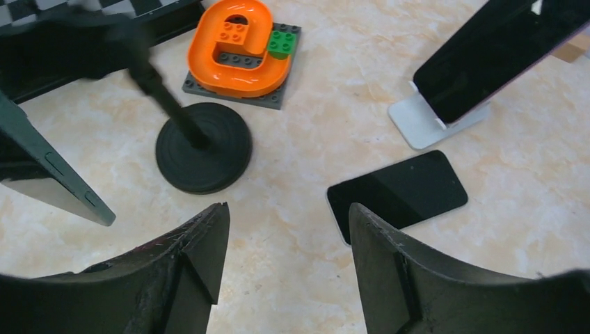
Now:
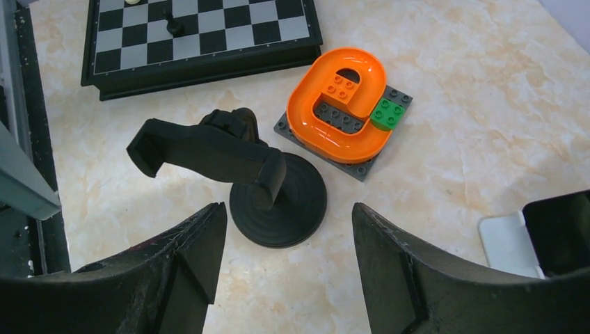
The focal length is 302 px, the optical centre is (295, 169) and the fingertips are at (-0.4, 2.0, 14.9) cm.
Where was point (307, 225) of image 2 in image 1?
[239, 160]
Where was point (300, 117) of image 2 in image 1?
[203, 68]
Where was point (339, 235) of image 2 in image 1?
[273, 161]
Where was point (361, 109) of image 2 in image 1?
[257, 46]
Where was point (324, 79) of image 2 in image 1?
[215, 30]
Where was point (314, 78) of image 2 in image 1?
[206, 32]
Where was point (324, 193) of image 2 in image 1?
[247, 130]
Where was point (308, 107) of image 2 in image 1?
[208, 57]
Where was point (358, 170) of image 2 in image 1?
[272, 98]
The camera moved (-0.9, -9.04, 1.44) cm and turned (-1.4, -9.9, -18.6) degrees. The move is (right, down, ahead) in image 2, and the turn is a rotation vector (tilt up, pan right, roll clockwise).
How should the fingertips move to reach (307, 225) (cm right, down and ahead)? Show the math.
Same point in image 1: (239, 160)
Lens distortion: small
Without the rotation = (239, 160) rotated by (1.4, 9.9, 18.6) degrees = (298, 144)
Parallax in y = 144 − 225 = -81 px
Pixels from centre = 144 − 169 = -25 px
Depth = (focal length × move down − pixels from centre × move ahead) ÷ parallax = (302 × (-9.04) − (-25) × 1.44) ÷ (-81) = (-2730.08 − (-36)) ÷ (-81) = -2694.08 ÷ (-81) = 33.3 cm
Right of the camera = (x − centre x) × depth ÷ focal length = (307 − 295) × 33.3 ÷ 302 = 1.3 cm
Down from the camera = (y − centre y) × depth ÷ focal length = (225 − 169) × 33.3 ÷ 302 = 6.2 cm
From the fingertips = (right, down, depth) − fingertips = (1.3, 6.2, 33.3) − (-0.4, 2.0, 14.9) = (1.7, 4.2, 18.4) cm
Is that point where the fingertips would close? no
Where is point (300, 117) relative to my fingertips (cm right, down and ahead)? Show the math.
Same point in image 1: (203, 68)
Lens distortion: small
Without the rotation = (203, 68) rotated by (1.4, 9.9, 18.6) degrees = (293, 47)
Parallax in y = 47 − 117 = -70 px
Pixels from centre = 47 − 169 = -122 px
Depth = (focal length × move down − pixels from centre × move ahead) ÷ parallax = (302 × (-9.04) − (-122) × 1.44) ÷ (-70) = (-2730.08 − (-175.68)) ÷ (-70) = -2554.4 ÷ (-70) = 36.5 cm
Right of the camera = (x − centre x) × depth ÷ focal length = (300 − 295) × 36.5 ÷ 302 = 0.6 cm
Down from the camera = (y − centre y) × depth ÷ focal length = (117 − 169) × 36.5 ÷ 302 = -6.3 cm
From the fingertips = (right, down, depth) − fingertips = (0.6, -6.3, 36.5) − (-0.4, 2.0, 14.9) = (1.0, -8.3, 21.6) cm
Is that point where the fingertips would close? no
